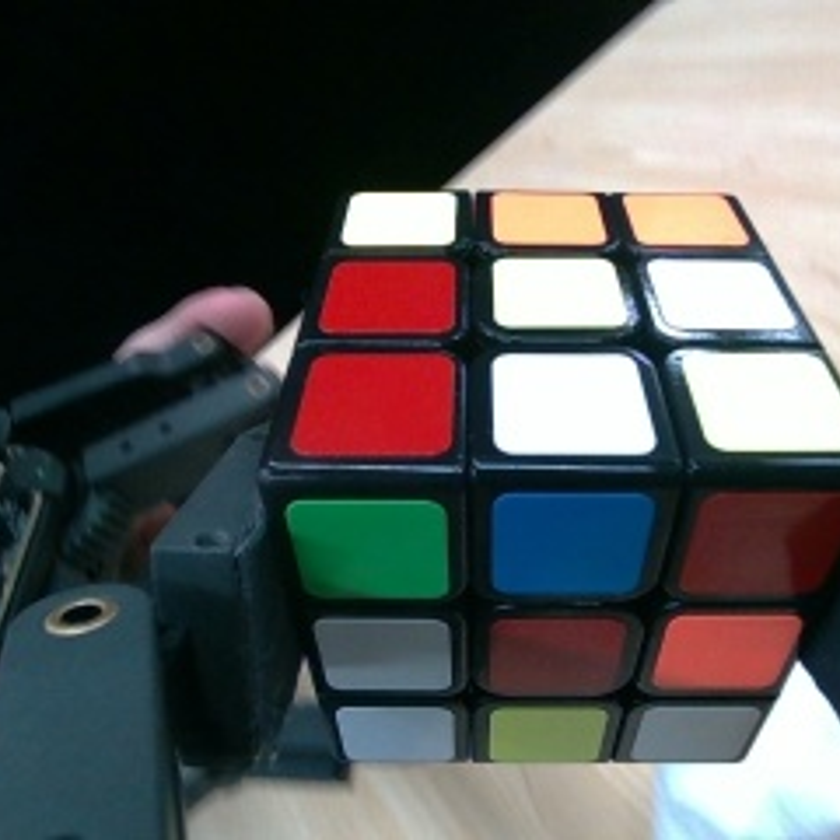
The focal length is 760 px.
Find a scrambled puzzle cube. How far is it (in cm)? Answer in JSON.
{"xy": [575, 477], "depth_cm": 7.0}
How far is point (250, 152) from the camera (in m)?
0.915
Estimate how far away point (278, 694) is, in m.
0.078
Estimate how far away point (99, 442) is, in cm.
18.2
